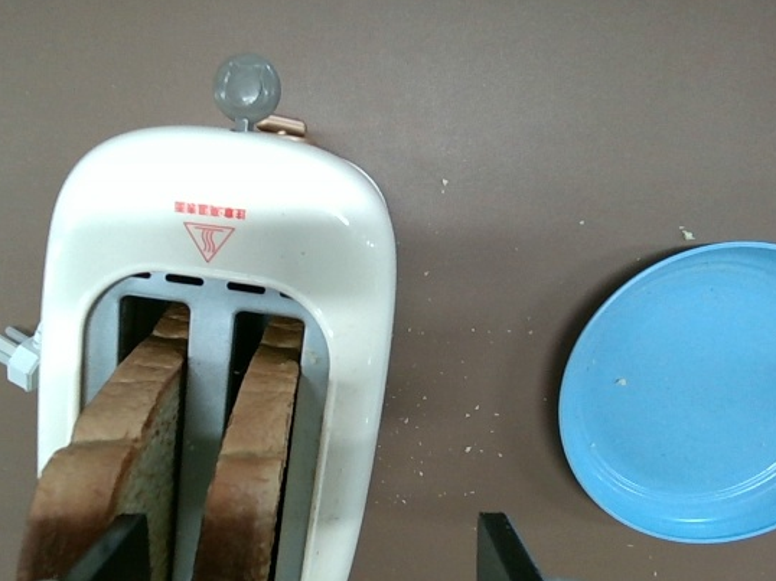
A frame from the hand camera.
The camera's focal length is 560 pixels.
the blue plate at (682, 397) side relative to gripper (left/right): right
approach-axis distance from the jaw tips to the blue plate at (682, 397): 19.7 cm
